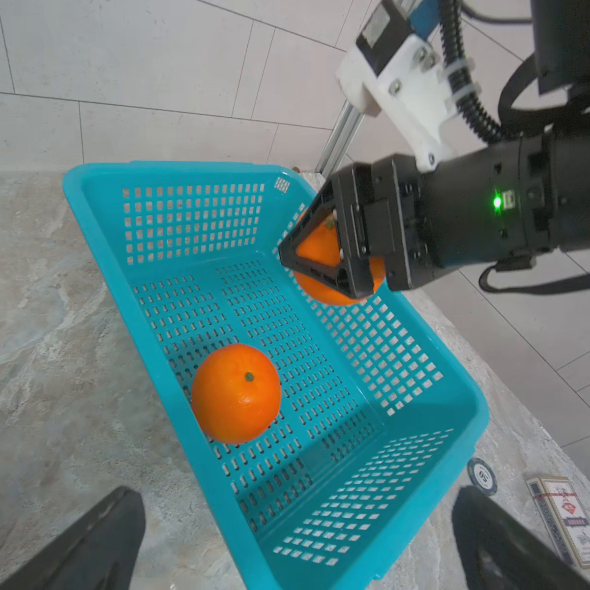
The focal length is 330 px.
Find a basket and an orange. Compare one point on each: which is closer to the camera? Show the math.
Basket: pixel (322, 496), depth ≈ 28.8 cm
Orange: pixel (237, 386), depth ≈ 25.7 cm
Compare the depths: 25.7 < 28.8
Answer: orange
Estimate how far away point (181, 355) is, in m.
0.326
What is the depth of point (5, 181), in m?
0.367
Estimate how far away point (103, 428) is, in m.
0.265
